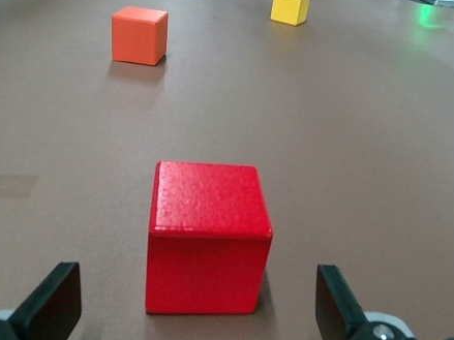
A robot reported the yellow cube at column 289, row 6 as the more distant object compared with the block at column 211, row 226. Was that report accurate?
yes
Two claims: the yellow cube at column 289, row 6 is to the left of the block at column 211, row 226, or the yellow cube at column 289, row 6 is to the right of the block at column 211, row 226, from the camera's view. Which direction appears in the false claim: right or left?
left
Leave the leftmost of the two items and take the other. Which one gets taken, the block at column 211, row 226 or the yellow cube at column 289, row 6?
the yellow cube
